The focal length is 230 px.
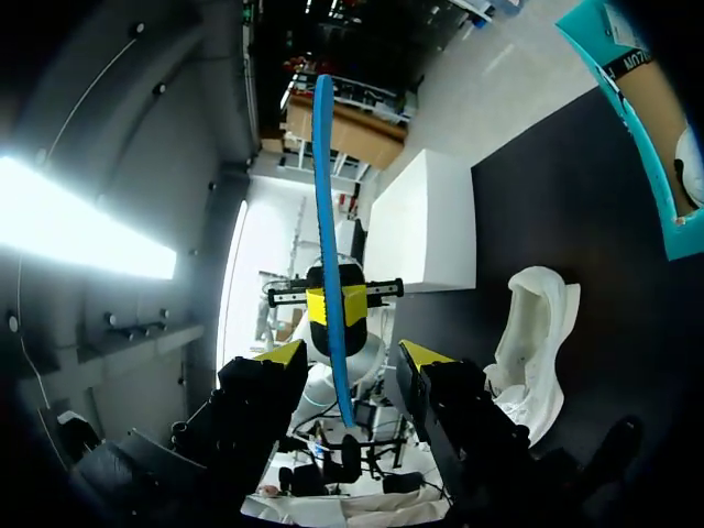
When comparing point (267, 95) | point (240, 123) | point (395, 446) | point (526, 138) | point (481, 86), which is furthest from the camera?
point (267, 95)

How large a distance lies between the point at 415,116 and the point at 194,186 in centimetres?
397.9

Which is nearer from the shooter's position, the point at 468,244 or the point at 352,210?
the point at 468,244

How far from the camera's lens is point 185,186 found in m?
3.144

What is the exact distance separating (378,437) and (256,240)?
430.1 cm

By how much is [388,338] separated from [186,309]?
4.131 m

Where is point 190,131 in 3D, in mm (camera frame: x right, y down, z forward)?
(-2633, -2073, 2656)

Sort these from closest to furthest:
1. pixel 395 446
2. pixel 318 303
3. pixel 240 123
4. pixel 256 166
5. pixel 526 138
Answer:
1. pixel 318 303
2. pixel 526 138
3. pixel 395 446
4. pixel 240 123
5. pixel 256 166

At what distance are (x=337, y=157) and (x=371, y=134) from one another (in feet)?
6.195

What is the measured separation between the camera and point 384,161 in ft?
11.415

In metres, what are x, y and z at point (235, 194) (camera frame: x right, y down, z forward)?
(-2.649, -1.472, 4.632)

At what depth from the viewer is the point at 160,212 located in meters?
2.570

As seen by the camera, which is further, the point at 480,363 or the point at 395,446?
the point at 395,446

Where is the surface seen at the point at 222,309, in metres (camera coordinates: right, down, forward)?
(-2.720, 1.040, 4.225)

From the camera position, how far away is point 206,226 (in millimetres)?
4380

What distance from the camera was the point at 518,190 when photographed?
0.358 meters

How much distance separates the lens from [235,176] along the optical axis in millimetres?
4649

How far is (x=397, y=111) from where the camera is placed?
286.3 cm

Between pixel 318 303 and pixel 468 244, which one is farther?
pixel 468 244

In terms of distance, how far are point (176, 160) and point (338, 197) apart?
11.798 ft

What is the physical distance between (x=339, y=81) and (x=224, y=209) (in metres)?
3.573

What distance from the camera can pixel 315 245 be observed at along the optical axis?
4168 mm

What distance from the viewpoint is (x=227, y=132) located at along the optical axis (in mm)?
3528
